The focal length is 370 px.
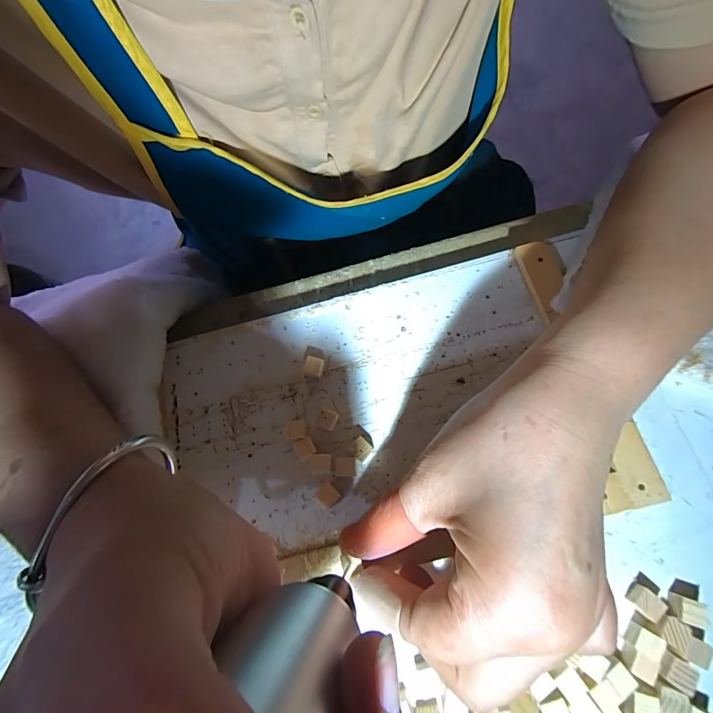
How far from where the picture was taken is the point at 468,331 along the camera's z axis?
0.740ft

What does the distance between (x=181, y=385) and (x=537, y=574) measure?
8.31 inches

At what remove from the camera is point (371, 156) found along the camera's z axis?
0.788ft

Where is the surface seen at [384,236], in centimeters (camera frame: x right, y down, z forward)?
(3.4, -14.8, 46.4)

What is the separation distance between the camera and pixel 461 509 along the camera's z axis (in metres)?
0.14

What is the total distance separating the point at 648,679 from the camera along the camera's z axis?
162mm

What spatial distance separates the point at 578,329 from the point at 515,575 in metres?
0.09

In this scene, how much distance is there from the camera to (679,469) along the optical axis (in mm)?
192

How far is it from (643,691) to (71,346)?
0.33 metres

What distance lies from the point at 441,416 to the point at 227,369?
0.13 metres

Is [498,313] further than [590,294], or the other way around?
[498,313]

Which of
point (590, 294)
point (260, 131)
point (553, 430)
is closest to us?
point (553, 430)

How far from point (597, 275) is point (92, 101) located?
239 millimetres

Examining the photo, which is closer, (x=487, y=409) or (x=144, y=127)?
(x=487, y=409)

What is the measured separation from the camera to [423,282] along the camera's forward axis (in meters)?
0.24

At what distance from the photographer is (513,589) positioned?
0.374 feet

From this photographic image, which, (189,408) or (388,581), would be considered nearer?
(388,581)

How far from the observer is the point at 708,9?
166mm

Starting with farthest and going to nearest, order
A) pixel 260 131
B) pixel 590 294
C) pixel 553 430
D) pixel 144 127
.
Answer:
pixel 260 131 → pixel 144 127 → pixel 590 294 → pixel 553 430

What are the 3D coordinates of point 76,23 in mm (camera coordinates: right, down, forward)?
(-108, -129, 145)

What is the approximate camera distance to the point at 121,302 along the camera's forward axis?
0.23m

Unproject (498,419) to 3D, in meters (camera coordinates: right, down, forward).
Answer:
(0.053, 0.024, 0.140)
